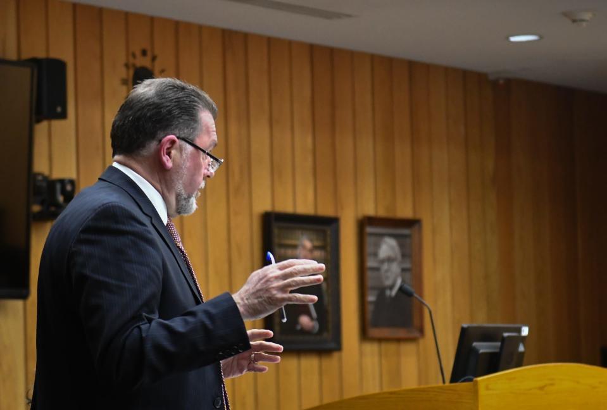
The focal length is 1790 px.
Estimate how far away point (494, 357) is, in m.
7.568
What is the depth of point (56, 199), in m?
8.825
